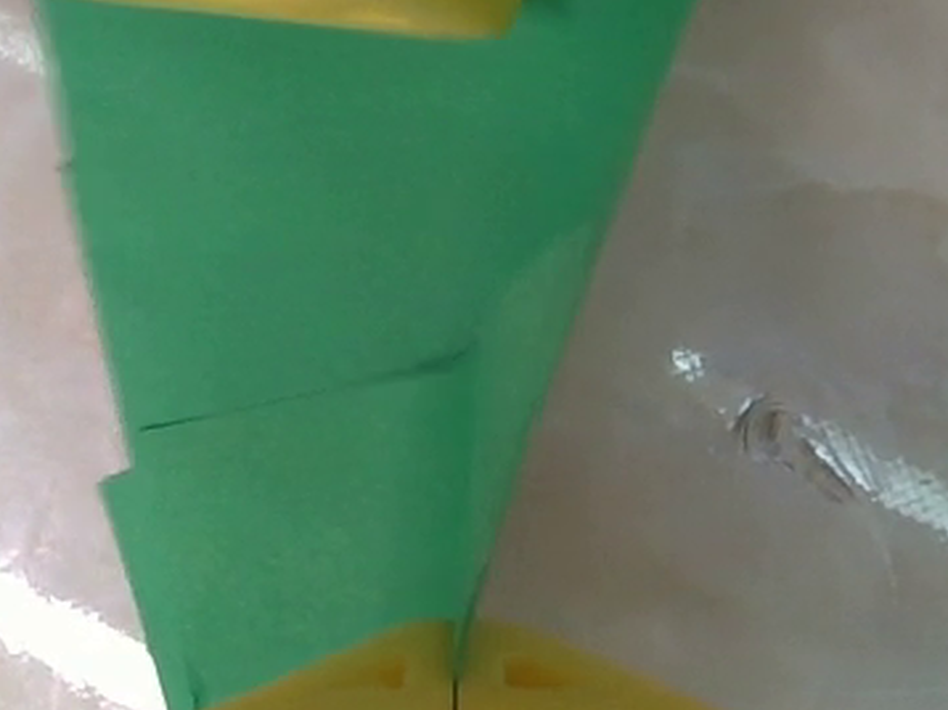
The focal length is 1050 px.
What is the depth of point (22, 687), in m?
0.119
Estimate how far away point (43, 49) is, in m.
0.118
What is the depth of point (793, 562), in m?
0.112
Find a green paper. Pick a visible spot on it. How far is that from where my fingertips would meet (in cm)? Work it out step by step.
Where the fingertips would meet: at (460, 677), depth: about 9.3 cm
Green paper: at (342, 226), depth: about 11.5 cm
Forward = object depth - fingertip depth = 11.5 - 9.3 = 2.2 cm
Right of the fingertips: about -1.3 cm
Down from the fingertips: about -4.2 cm
Total distance = sqrt(forward^2 + right^2 + down^2) = sqrt(2.2^2 + (-1.3)^2 + (-4.2)^2) = 4.9 cm
